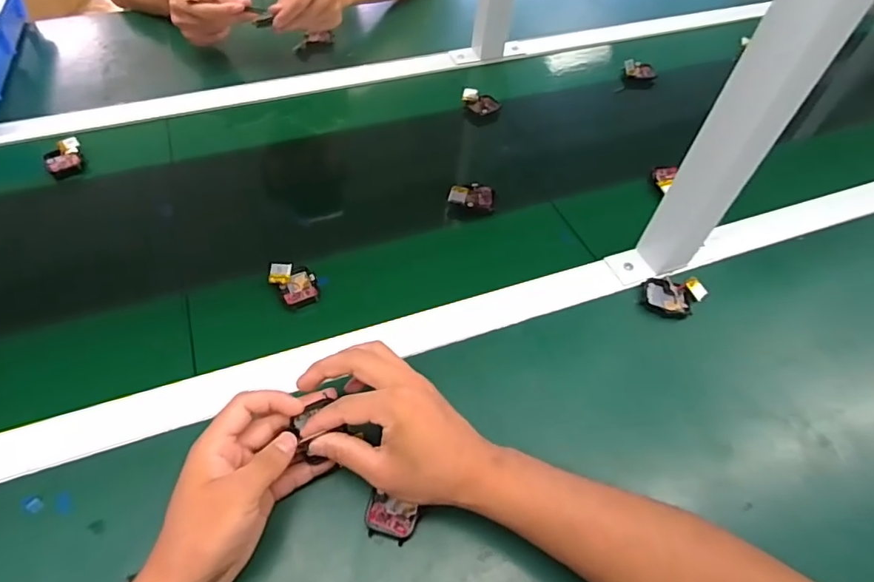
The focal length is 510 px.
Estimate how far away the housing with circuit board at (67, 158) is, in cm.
61.5
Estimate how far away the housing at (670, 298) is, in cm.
51.4
